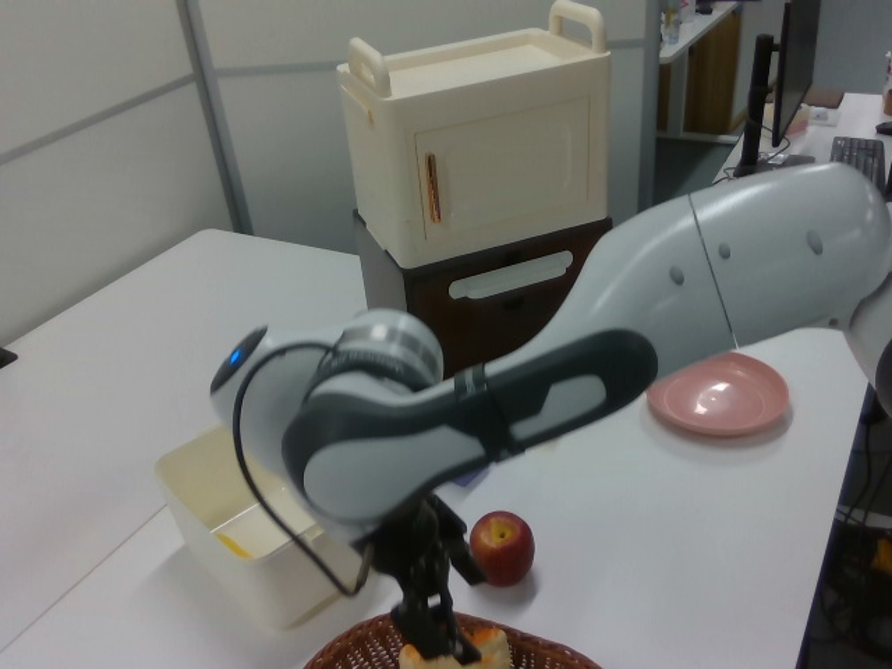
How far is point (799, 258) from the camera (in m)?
0.517
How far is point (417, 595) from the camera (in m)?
0.729
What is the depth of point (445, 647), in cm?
71.8
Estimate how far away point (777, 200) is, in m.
0.527
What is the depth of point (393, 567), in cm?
72.6
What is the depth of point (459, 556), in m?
0.827
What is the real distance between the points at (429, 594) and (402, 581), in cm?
3.0
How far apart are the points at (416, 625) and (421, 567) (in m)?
0.048
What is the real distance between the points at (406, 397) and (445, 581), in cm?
26.3
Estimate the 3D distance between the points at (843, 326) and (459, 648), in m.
0.417
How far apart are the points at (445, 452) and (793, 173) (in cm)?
28.5
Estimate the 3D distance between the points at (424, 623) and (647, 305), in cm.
34.5
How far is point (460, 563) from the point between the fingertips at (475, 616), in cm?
5.2
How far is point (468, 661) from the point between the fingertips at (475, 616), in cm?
5.8
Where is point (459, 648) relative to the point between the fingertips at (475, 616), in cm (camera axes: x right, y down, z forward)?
-1.7, 0.8, -6.1
